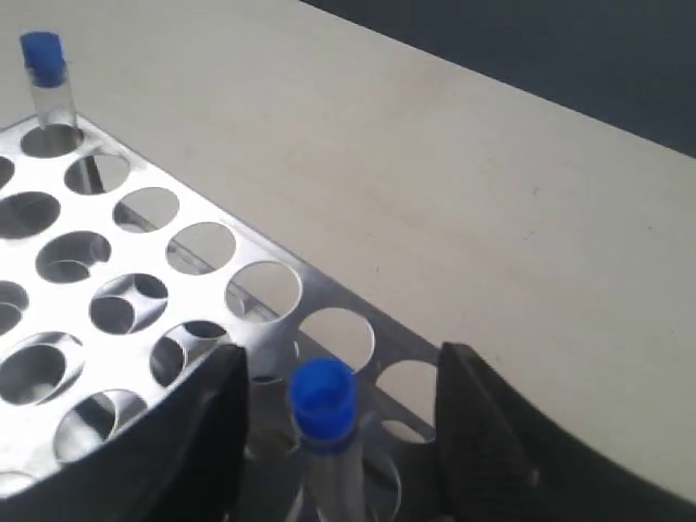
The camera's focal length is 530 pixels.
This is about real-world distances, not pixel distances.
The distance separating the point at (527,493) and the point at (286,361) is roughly 8.1cm.
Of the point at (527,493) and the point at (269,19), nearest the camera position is the point at (527,493).
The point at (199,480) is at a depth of 8.4cm.
